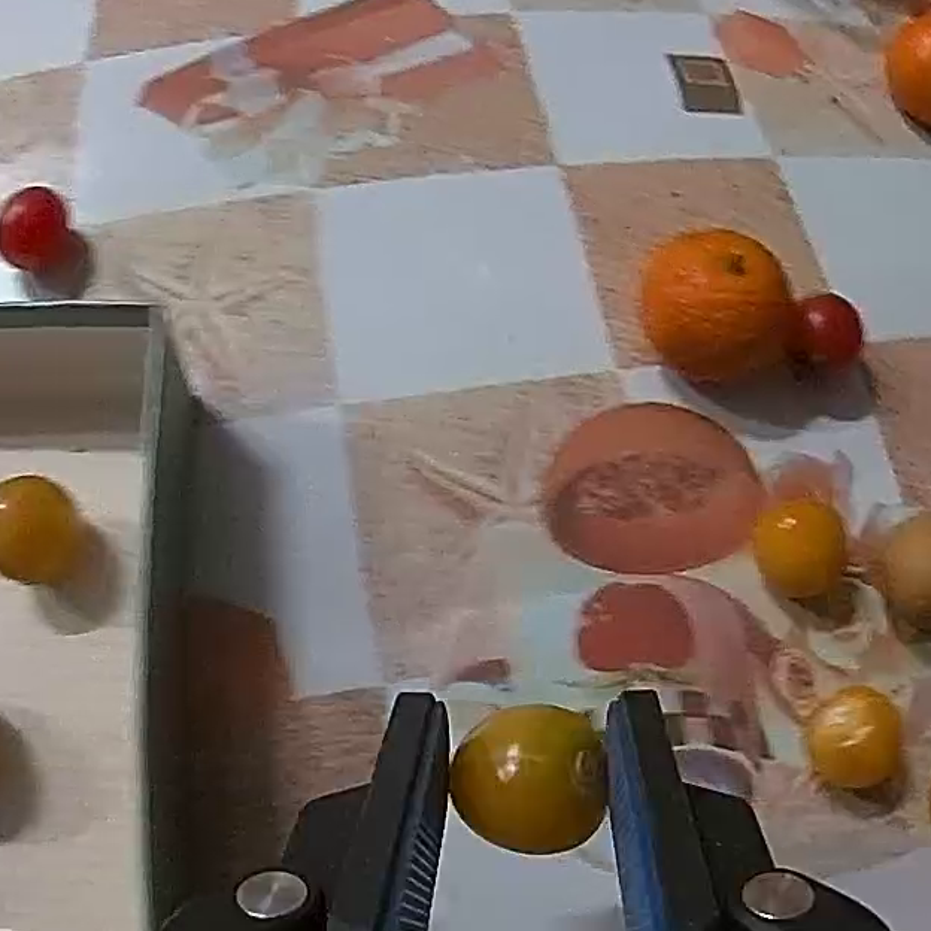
With the gripper camera view in mind, would the orange at (713, 300) be narrower than 0.02 m? (yes/no)
=> no
Identify the direction, left or right, in which the orange at (713, 300) must move to be horizontally centred in the picture.
=> left
